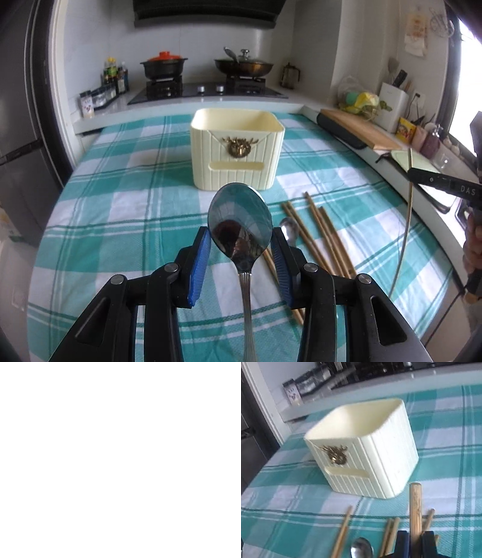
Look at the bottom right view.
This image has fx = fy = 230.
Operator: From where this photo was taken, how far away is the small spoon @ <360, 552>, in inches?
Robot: Roughly 11.4 inches
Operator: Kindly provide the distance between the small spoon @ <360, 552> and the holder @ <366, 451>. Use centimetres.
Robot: Roughly 14.1 centimetres
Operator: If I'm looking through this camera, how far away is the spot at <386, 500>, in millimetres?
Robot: Roughly 375 millimetres
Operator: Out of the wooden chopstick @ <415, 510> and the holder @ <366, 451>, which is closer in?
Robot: The wooden chopstick
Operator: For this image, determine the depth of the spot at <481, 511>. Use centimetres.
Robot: Roughly 28.1 centimetres
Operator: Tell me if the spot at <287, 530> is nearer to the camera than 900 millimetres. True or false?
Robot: True
